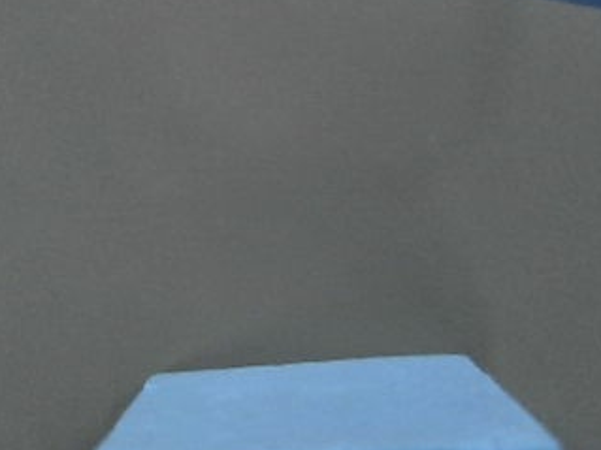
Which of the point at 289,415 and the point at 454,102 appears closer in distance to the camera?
the point at 289,415

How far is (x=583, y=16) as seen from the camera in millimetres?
170

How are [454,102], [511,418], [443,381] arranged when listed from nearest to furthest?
[511,418] < [443,381] < [454,102]

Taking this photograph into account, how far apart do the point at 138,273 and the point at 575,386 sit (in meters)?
0.086

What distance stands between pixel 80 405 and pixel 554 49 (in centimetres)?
11.5

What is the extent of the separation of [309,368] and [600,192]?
65mm

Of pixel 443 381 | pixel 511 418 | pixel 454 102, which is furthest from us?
pixel 454 102

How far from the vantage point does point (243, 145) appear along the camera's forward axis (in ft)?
0.560

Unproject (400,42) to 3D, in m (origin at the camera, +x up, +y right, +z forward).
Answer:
(0.036, 0.020, 0.170)

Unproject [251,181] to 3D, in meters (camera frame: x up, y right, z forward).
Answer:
(0.008, -0.010, 0.171)

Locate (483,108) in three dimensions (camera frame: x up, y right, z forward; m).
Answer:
(0.023, 0.035, 0.170)

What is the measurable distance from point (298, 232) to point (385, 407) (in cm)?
4.7

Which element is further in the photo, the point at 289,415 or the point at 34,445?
the point at 34,445

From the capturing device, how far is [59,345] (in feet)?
0.564

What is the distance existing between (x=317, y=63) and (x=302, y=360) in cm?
5.8

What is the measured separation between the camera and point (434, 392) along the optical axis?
0.142 m

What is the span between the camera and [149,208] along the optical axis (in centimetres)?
17.1

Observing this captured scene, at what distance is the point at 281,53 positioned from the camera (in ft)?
0.558

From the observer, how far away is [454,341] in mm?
172

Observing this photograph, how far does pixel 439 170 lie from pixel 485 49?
0.083ft

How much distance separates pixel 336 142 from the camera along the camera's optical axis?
6.72 inches

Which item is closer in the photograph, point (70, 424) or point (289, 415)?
point (289, 415)

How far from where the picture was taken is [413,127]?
17.1 cm
